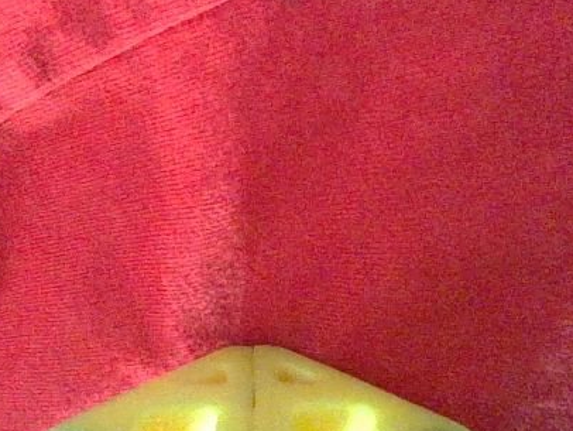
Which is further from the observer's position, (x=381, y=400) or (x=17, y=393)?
(x=17, y=393)

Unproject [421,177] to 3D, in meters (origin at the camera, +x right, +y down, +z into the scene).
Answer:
(0.018, -0.005, 0.076)

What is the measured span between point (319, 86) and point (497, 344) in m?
0.044

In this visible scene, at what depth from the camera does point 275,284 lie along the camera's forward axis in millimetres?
87

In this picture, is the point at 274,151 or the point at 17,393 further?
the point at 17,393

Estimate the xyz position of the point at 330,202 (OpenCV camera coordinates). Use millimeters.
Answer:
(6, -2, 81)

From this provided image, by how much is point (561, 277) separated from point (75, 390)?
85 millimetres

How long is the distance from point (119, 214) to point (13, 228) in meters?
0.024

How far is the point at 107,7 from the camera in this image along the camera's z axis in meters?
0.076

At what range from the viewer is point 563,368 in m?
0.081

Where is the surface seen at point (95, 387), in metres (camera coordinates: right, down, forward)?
(-0.036, 0.032, 0.104)

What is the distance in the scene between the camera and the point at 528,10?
0.065 metres

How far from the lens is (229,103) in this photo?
0.256ft

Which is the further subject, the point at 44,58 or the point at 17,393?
the point at 17,393

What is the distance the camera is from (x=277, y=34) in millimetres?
74

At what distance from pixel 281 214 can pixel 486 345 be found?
0.113ft

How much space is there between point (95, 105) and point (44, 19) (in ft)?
0.049

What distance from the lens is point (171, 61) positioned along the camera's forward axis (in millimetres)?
78

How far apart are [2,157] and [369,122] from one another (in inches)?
2.46

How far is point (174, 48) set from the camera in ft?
0.254

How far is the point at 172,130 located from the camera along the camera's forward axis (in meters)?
0.081
